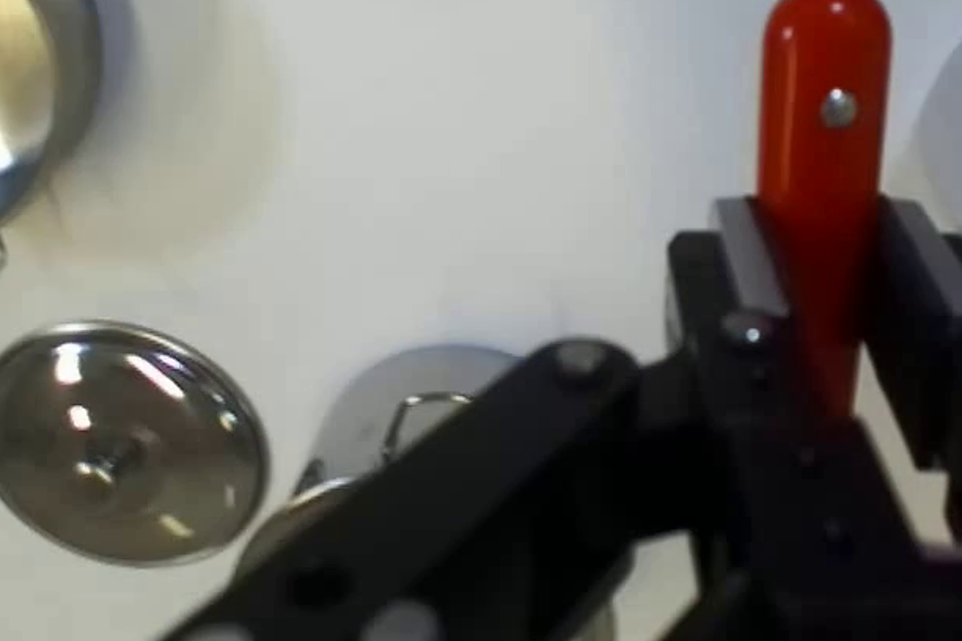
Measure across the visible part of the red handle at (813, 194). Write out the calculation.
Real span ≈ 1.7 cm
Endpoints: (757, 192), (878, 198)
Span in pixels = √((878 − 757)² + (198 − 192)²) = 121 px
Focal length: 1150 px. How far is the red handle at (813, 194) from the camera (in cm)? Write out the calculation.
Distance from the camera = focal length × real span ÷ span in pixels = 1150 × 1.7 ÷ 121 = 16.2 cm
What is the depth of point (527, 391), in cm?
11.7
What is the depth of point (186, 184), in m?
0.327
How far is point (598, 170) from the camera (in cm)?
31.8
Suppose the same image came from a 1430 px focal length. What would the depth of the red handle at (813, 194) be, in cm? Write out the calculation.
Distance from the camera = focal length × real span ÷ span in pixels = 1430 × 1.7 ÷ 121 = 20.1 cm
